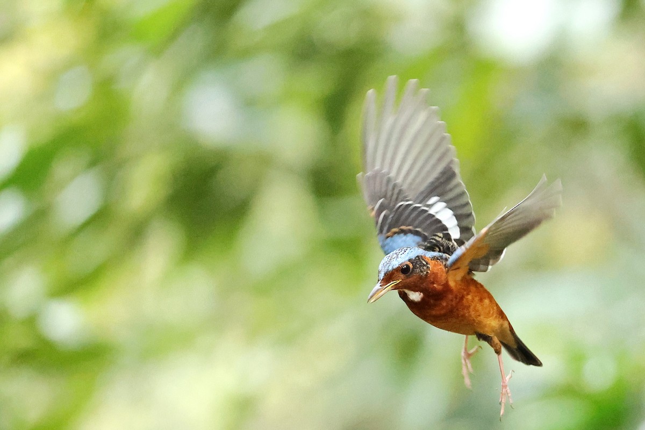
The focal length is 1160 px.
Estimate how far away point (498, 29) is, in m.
0.778
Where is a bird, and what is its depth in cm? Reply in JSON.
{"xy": [439, 226], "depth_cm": 59.2}
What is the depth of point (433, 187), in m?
0.611
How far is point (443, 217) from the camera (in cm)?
59.0
